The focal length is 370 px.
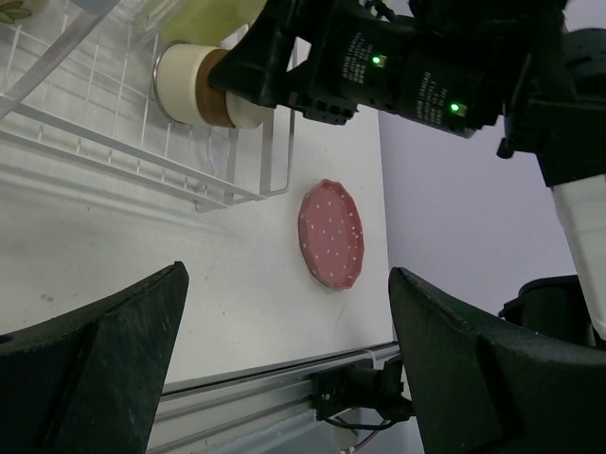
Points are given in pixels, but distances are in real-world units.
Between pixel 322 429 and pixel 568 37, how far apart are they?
573mm

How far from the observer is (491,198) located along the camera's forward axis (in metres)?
0.814

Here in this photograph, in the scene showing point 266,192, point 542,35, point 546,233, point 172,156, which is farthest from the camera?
point 546,233

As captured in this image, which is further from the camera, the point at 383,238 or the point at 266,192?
the point at 383,238

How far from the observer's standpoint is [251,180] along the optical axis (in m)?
0.522

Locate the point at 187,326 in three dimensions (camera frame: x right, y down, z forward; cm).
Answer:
(-12.4, 10.6, 40.4)

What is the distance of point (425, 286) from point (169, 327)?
0.089 metres

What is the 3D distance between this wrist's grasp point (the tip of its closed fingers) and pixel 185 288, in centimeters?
4.2

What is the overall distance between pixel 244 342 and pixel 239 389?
0.055 meters

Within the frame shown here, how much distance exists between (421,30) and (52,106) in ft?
1.007

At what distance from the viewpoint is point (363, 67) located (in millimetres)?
240

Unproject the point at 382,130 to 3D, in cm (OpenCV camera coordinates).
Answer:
(21.6, -26.8, 99.6)

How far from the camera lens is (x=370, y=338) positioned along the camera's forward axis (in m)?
0.753

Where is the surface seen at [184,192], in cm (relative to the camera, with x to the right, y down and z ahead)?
(-13.1, -4.1, 41.3)

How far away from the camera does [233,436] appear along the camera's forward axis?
0.432m

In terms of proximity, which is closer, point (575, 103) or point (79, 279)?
point (575, 103)

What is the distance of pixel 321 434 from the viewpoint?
57.2 cm

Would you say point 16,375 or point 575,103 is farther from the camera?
point 575,103

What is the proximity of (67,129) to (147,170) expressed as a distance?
0.154 meters

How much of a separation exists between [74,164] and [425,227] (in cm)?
75.5

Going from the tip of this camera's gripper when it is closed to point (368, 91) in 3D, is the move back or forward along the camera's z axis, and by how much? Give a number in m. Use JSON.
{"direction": "forward", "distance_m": 0.097}

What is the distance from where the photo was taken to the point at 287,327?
0.543 metres

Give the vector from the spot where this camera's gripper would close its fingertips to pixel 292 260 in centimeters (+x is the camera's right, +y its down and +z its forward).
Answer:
(-0.9, 3.0, 42.4)

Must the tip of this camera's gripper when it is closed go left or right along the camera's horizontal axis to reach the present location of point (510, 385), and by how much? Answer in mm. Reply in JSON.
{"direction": "right", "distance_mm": 41}

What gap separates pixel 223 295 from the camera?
45.2 cm

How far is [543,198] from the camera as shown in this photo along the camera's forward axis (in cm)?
75.7

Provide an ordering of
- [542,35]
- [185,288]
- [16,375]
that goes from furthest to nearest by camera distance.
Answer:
[542,35], [185,288], [16,375]
